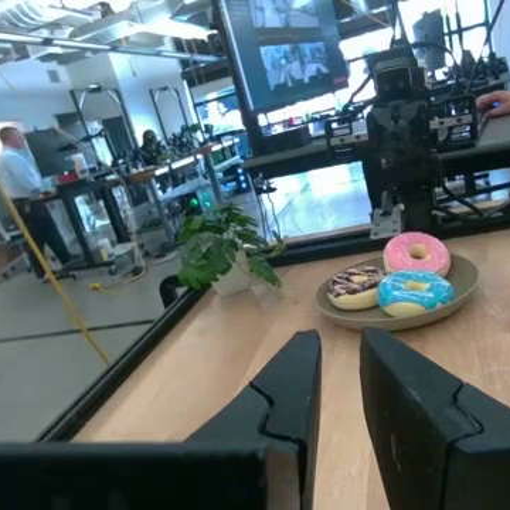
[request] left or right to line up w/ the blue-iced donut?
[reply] right
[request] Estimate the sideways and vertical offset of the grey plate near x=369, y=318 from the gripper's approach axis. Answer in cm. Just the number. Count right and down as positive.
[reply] [+7.6, +18.6]
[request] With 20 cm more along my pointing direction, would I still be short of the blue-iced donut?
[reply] yes
